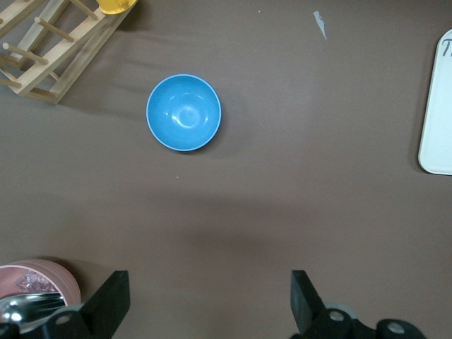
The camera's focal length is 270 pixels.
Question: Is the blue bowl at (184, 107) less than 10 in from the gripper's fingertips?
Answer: no

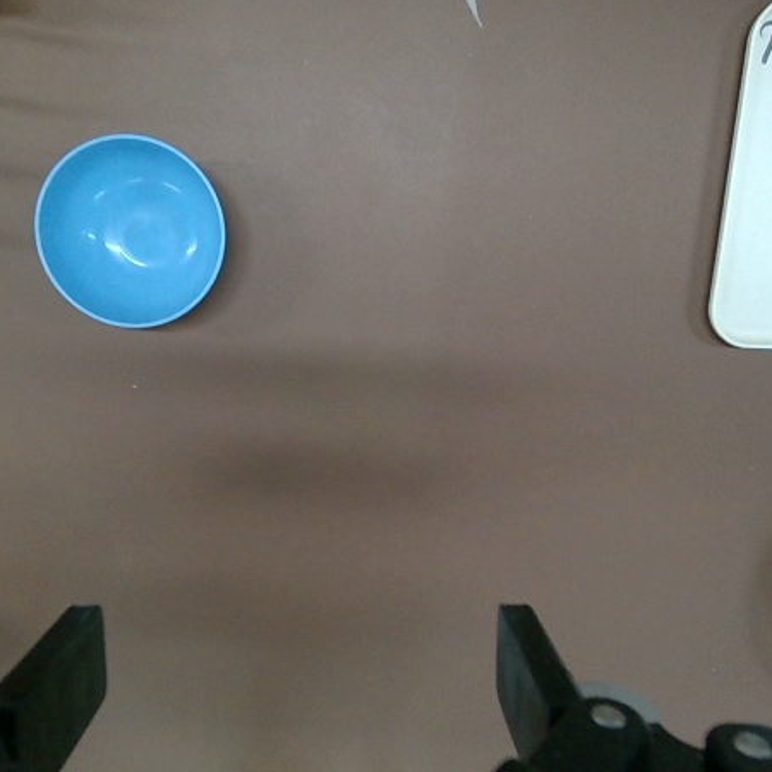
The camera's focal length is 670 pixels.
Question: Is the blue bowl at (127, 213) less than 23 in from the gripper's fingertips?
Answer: yes

